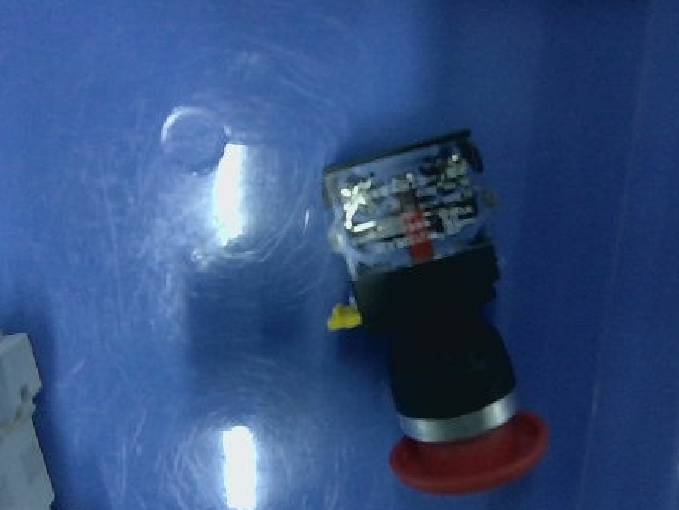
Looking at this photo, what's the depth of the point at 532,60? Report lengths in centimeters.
About 17.7 cm.

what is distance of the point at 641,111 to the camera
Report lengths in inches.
About 7.0 in.

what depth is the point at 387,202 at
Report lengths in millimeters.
About 159 mm.

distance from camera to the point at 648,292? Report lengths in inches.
About 7.1 in.

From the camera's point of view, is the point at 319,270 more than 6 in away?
Yes.

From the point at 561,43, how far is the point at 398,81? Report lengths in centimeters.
About 4.0 cm.

